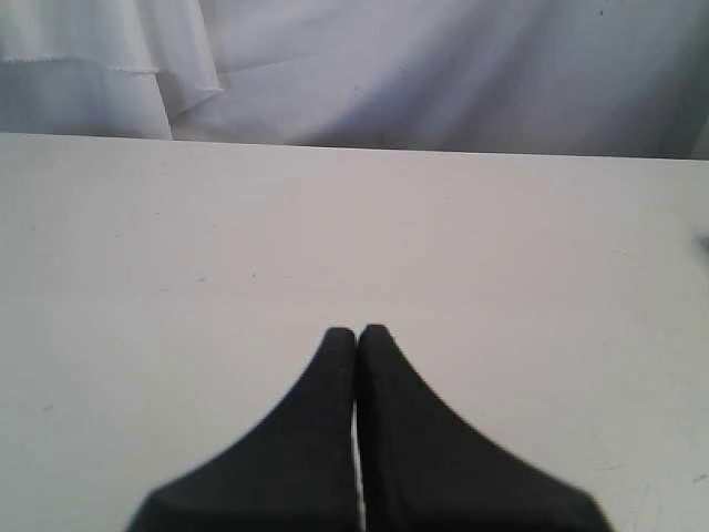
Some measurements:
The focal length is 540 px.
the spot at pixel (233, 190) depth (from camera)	23.1 inches.
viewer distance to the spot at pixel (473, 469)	2.5 inches.
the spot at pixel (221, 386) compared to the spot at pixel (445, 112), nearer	The spot at pixel (221, 386).
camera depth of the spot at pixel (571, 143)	33.8 inches.
